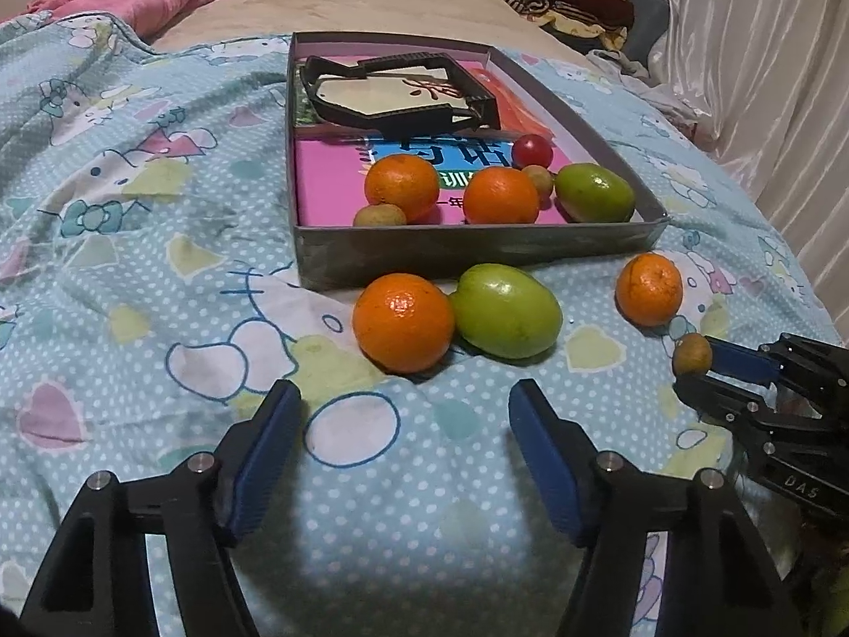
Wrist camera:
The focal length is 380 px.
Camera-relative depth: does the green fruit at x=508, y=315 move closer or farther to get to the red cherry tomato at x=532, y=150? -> Farther
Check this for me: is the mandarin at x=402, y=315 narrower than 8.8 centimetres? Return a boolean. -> True
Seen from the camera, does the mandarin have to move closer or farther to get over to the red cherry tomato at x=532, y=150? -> Farther
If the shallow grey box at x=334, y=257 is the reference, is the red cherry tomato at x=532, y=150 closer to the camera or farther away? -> Farther
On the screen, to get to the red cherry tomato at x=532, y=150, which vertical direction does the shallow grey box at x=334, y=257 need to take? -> Up
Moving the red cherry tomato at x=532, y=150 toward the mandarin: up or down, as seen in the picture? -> Down
